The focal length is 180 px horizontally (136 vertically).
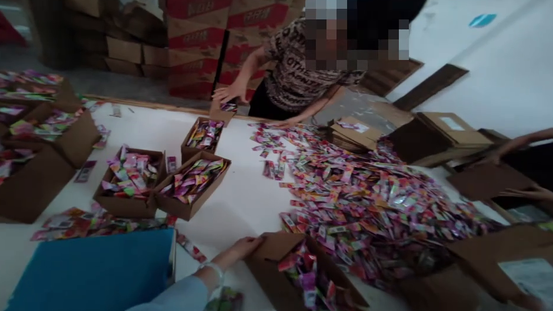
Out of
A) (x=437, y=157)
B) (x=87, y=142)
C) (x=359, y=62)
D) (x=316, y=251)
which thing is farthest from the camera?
(x=437, y=157)

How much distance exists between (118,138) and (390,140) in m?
1.766

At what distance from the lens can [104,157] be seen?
24.15 inches

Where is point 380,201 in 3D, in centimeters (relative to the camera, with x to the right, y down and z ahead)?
(39.3, 23.6, 82.5)

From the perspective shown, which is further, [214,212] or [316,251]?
[214,212]

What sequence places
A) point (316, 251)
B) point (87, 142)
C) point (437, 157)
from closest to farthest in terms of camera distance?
1. point (316, 251)
2. point (87, 142)
3. point (437, 157)

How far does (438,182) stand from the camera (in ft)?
4.705

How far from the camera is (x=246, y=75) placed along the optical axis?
2.735 feet

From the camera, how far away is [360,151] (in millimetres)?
1151

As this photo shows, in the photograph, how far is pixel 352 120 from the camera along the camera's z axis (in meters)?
1.365

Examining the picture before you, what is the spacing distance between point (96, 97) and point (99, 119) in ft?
0.647

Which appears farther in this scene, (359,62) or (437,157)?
(437,157)

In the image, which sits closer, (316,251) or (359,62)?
(316,251)

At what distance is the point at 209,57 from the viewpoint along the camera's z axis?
1643 mm

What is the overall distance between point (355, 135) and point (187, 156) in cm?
98.6

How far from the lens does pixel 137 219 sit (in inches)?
20.80

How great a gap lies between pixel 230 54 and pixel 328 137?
57.42 inches

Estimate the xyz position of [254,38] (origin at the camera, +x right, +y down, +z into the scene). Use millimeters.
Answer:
(-200, -1457, 1628)

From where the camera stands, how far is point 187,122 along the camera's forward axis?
3.189 ft

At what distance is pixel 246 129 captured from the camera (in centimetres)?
105.6

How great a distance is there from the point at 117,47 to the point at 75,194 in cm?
229.2

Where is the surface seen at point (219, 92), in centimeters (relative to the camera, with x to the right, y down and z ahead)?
(-26.9, -40.0, 81.7)

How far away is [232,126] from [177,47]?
1343mm
